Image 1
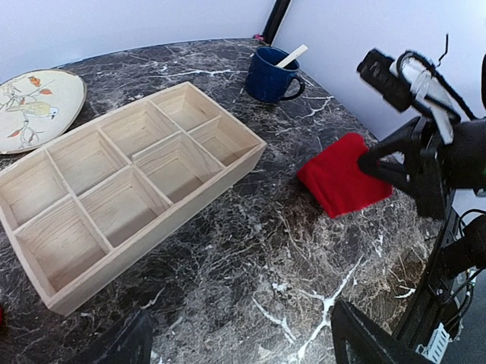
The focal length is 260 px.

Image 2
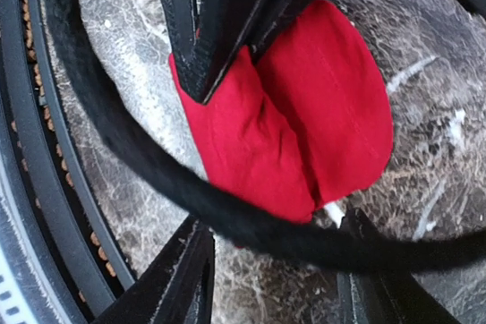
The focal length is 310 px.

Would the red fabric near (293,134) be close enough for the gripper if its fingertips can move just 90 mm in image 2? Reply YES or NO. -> YES
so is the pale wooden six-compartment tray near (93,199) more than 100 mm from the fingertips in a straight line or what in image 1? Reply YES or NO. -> YES
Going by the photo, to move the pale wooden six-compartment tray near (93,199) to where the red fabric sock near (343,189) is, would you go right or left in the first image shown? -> right
